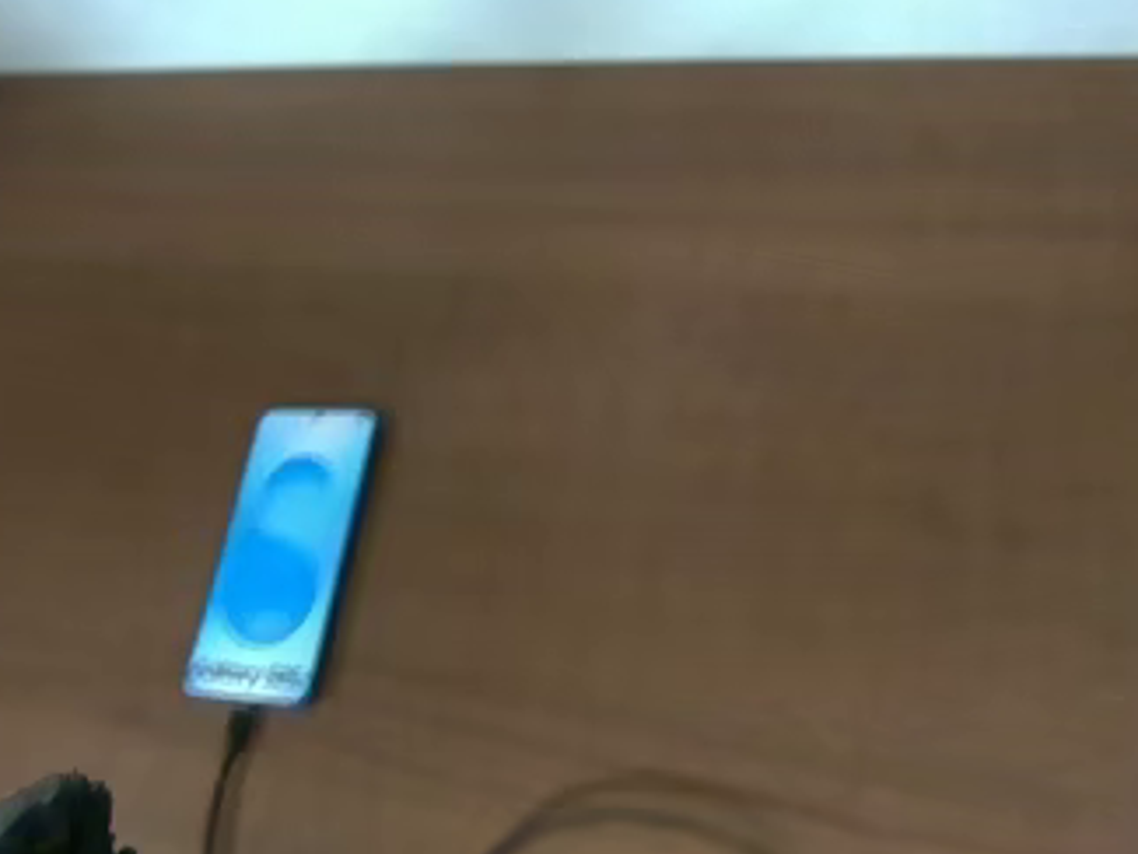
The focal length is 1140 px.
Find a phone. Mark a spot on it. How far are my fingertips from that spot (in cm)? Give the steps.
Where the fingertips would meet: at (663, 844), depth ~ 9.5 cm
Phone: at (274, 593), depth ~ 58.0 cm
Forward = object depth - fingertip depth = 58.0 - 9.5 = 48.5 cm
Right of the fingertips ~ -19.9 cm
Down from the fingertips ~ 5.0 cm
Straight-line distance = sqrt(forward**2 + right**2 + down**2) = sqrt(48.5**2 + (-19.9)**2 + 5.0**2) = 52.7 cm
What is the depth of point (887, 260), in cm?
58.9
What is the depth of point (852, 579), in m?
0.52
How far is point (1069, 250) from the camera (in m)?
0.57
